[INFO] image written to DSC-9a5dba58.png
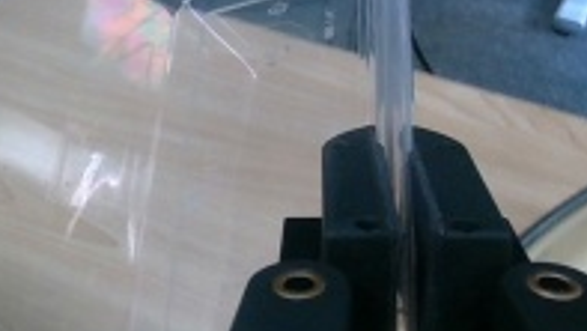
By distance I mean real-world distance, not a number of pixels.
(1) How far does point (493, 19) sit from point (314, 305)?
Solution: The distance separating point (314, 305) and point (493, 19) is roughly 1.52 m.
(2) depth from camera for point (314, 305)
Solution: From the viewpoint of this photo, point (314, 305) is 0.07 m away.
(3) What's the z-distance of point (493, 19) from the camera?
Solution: From the lens, point (493, 19) is about 1.47 m away.
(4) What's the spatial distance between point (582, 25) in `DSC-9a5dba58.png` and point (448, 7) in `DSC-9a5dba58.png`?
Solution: The direct distance between point (582, 25) in `DSC-9a5dba58.png` and point (448, 7) in `DSC-9a5dba58.png` works out to 0.30 m.
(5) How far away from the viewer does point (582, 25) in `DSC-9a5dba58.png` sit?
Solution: Point (582, 25) in `DSC-9a5dba58.png` has a depth from the camera of 1.40 m.
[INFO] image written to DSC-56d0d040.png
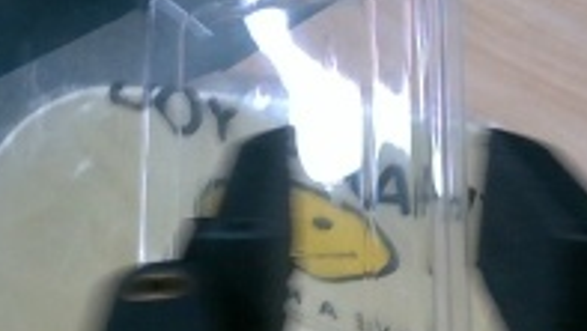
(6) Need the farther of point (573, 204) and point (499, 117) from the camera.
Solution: Seen from the camera, of point (573, 204) and point (499, 117) the further one is point (499, 117).
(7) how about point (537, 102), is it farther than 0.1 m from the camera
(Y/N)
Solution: Y.
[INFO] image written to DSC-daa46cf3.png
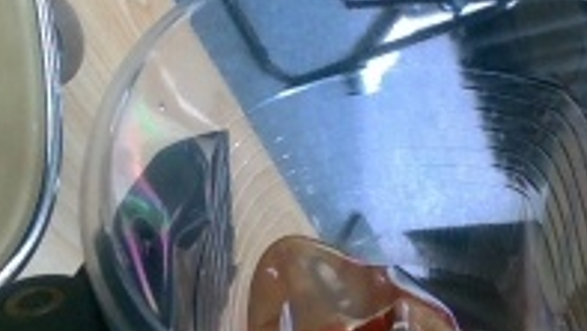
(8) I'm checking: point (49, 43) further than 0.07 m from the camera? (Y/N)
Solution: Y.
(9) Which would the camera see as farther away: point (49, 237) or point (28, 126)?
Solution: Between point (49, 237) and point (28, 126), the one lying at greater depth is point (49, 237).
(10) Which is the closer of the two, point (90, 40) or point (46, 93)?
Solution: In the comparison between point (90, 40) and point (46, 93), the closer to the camera is point (46, 93).
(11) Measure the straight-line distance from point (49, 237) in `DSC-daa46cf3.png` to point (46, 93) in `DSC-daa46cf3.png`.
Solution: Measured in 3D, the distance from point (49, 237) in `DSC-daa46cf3.png` to point (46, 93) in `DSC-daa46cf3.png` is 0.15 m.
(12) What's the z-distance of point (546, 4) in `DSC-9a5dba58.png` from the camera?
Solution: The distance from the camera to point (546, 4) in `DSC-9a5dba58.png` comes out to 1.50 m.
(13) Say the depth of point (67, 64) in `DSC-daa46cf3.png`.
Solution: Point (67, 64) in `DSC-daa46cf3.png` lies at roughly 0.30 m from the camera.
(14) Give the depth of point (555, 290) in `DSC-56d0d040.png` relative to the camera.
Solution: Along the camera's viewing axis, point (555, 290) in `DSC-56d0d040.png` is 0.07 m out.
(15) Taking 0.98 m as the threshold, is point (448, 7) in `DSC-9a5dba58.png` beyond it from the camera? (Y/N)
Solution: Y.
